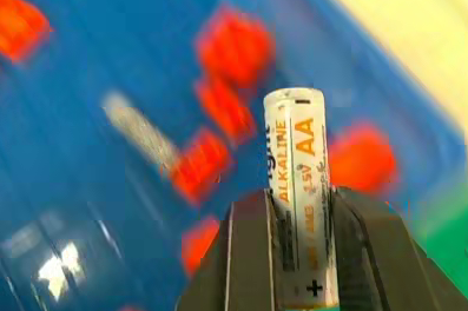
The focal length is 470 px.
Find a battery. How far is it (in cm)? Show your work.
Position in the image: (300, 189)
Endpoints: (293, 88), (308, 308)
Apparent size = √((308 - 293)² + (308 - 88)²) = 221 px
Actual size ≈ 4.6 cm
Distance from the camera = focal length × actual size / apparent size = 470 × 4.6 / 221 = 9.8 cm
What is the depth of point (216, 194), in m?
0.22
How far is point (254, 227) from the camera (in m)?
0.08
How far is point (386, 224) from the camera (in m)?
0.07
